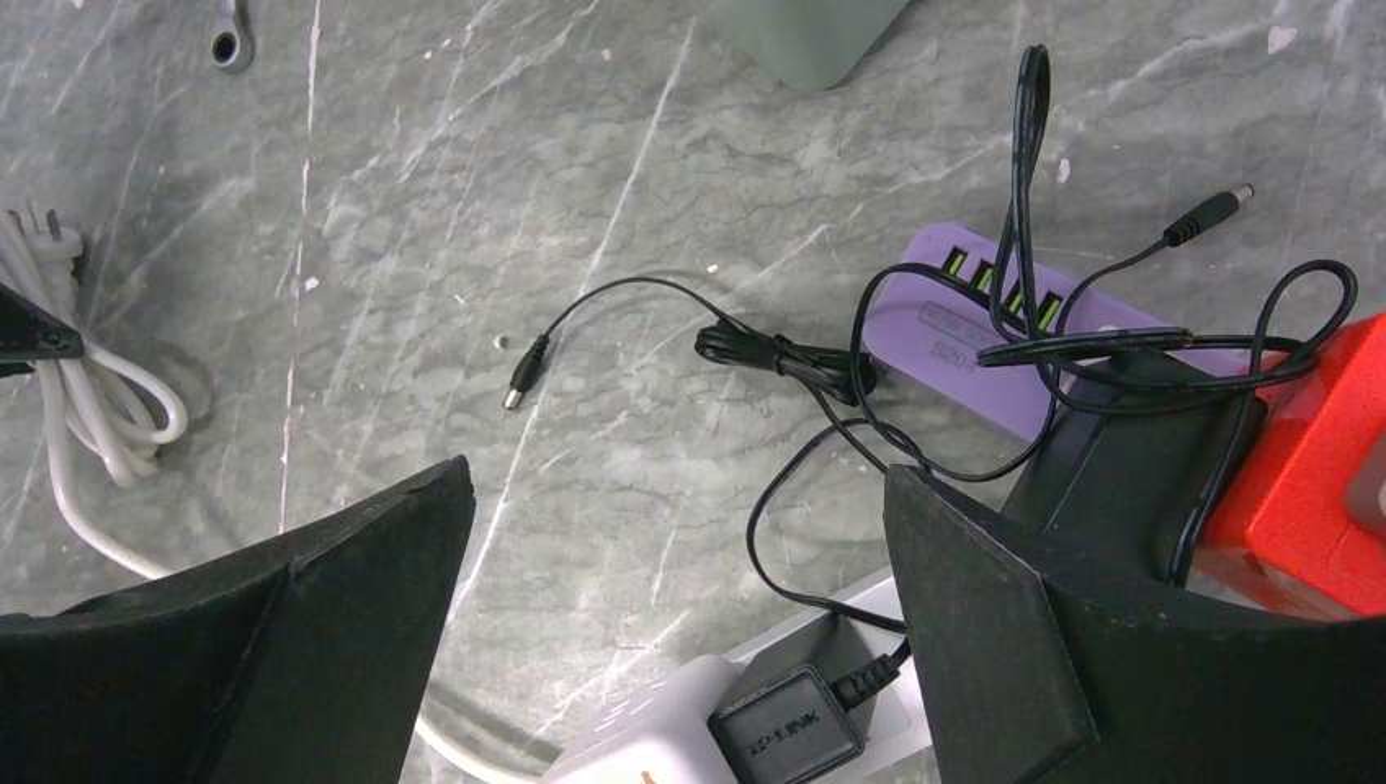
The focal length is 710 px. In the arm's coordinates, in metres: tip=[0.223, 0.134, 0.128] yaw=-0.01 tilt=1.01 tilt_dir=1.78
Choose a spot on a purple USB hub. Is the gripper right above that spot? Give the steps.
Purple USB hub: at (925, 335)
Going straight down, the gripper lands at: (798, 471)
Offset right in the picture ~ 0.047 m
Offset up in the picture ~ 0.043 m
Picture right, in the arm's axes = (cos(yaw), sin(yaw)) = (cos(-0.01), sin(-0.01)) = (1.000, -0.010)
Picture up, in the arm's axes = (-sin(yaw), cos(yaw)) = (0.010, 1.000)
Move = offset right * picture right + offset up * picture up = 0.047 * (1.000, -0.010) + 0.043 * (0.010, 1.000) = (0.047, 0.043) m
Target = tip + move = (0.223, 0.134) + (0.047, 0.043) = (0.270, 0.177) m
Length of the move = sqrt(0.047**2 + 0.043**2) = 0.064 m
Lined up (within 0.02 m)? 0.064 >= 0.02, so no
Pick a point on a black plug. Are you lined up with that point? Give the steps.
Black plug: at (1220, 204)
Going straight down, the gripper lands at: (798, 471)
Offset right in the picture ~ 0.137 m
Offset up in the picture ~ 0.085 m
Picture right, in the arm's axes = (cos(yaw), sin(yaw)) = (cos(-0.01), sin(-0.01)) = (1.000, -0.010)
Picture up, in the arm's axes = (-sin(yaw), cos(yaw)) = (0.010, 1.000)
Move = offset right * picture right + offset up * picture up = 0.137 * (1.000, -0.010) + 0.085 * (0.010, 1.000) = (0.138, 0.084) m
Target = tip + move = (0.223, 0.134) + (0.138, 0.084) = (0.361, 0.218) m
Length of the move = sqrt(0.138**2 + 0.084**2) = 0.162 m
Lined up (within 0.02 m)? 0.162 >= 0.02, so no
